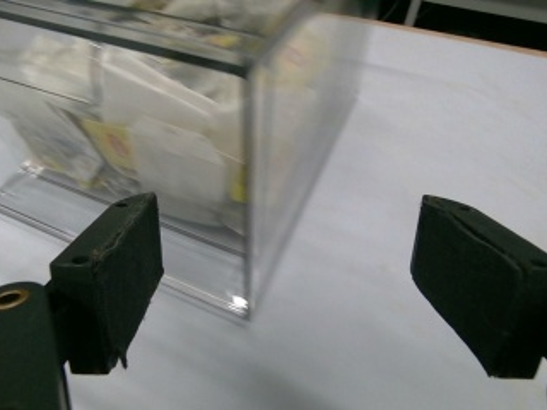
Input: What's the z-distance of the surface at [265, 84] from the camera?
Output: 8.1 cm
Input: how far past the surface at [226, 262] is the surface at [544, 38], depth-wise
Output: 148.9 cm
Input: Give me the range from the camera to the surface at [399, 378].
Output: 14.0 cm
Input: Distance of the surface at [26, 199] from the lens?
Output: 18.8 cm
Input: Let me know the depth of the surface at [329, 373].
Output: 14.0 cm
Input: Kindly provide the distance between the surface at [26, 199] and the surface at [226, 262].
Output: 11.4 cm
